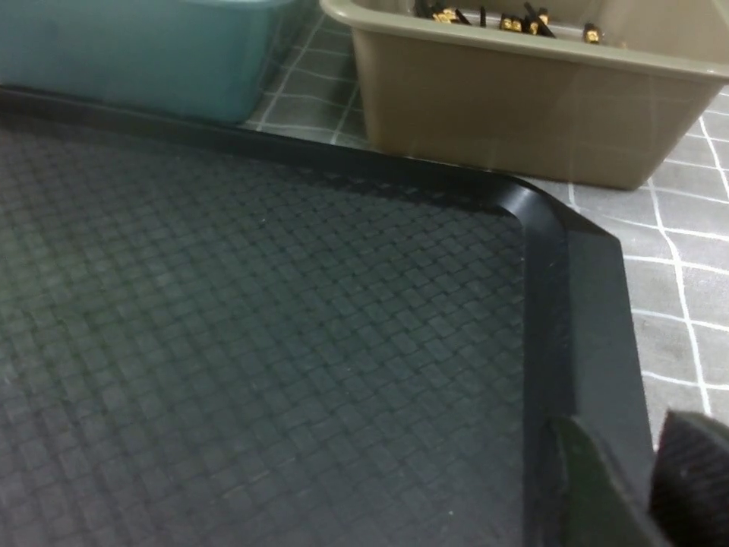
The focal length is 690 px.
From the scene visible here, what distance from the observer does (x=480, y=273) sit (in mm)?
343

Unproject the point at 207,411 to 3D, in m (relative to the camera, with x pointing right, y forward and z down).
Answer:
(-0.060, 0.265, 0.053)

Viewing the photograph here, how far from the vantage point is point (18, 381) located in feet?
0.877

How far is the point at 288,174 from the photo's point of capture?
396 millimetres

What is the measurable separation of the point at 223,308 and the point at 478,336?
0.115 meters

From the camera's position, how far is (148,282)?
31.7cm

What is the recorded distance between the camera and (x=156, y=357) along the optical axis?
284mm

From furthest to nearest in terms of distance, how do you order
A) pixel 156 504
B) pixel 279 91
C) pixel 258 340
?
pixel 279 91 > pixel 258 340 > pixel 156 504

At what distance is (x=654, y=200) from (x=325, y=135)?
0.676 feet

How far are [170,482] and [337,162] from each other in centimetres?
21.6

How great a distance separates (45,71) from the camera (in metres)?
0.430

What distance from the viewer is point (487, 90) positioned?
0.374m

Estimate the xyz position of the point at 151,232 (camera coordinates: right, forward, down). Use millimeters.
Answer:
(-106, 345, -21)

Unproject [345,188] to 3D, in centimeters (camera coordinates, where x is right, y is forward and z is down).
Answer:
(-1.1, 39.0, -4.8)

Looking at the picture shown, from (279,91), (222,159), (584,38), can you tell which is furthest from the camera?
(584,38)

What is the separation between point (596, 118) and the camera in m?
0.378

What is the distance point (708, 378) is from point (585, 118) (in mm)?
153

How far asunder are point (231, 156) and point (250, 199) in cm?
4.5

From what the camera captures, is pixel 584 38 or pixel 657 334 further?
pixel 584 38

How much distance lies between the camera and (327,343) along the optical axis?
29.8 centimetres

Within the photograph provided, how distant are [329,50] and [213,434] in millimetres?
360

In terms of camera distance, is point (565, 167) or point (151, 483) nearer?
point (151, 483)

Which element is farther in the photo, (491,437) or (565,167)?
(565,167)
